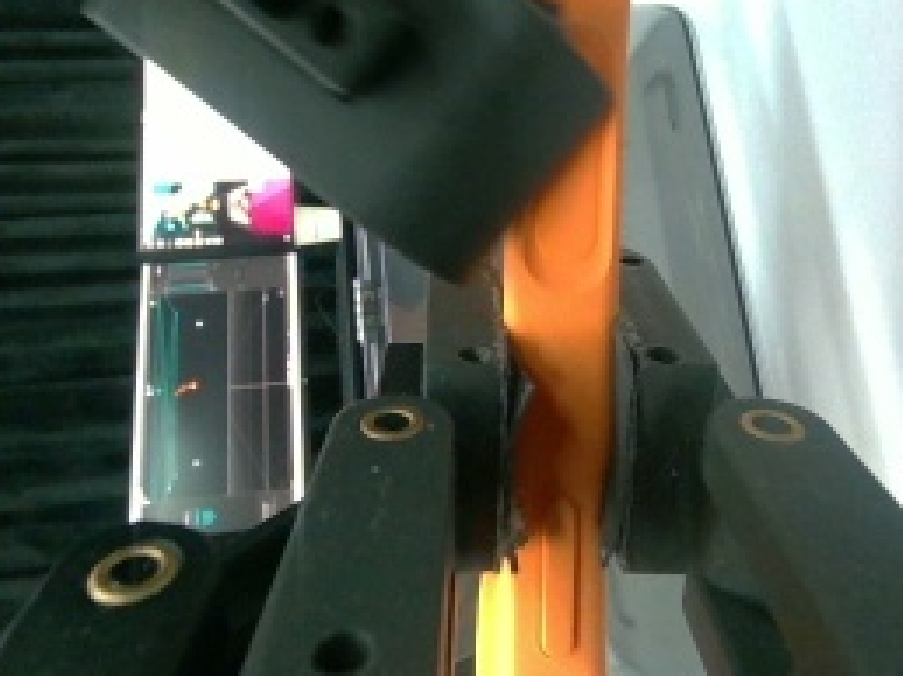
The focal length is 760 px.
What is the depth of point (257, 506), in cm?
164.0
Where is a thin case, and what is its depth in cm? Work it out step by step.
Location: (572, 271)
Edge pixels: (506, 253), (618, 258)
Apparent size = √((618 - 506)² + (258 - 253)²) = 112 px
Real size ≈ 1.3 cm
Distance from the camera = focal length × real size / apparent size = 760 × 1.3 / 112 = 8.8 cm
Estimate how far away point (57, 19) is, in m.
2.11
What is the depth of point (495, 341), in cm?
8.4
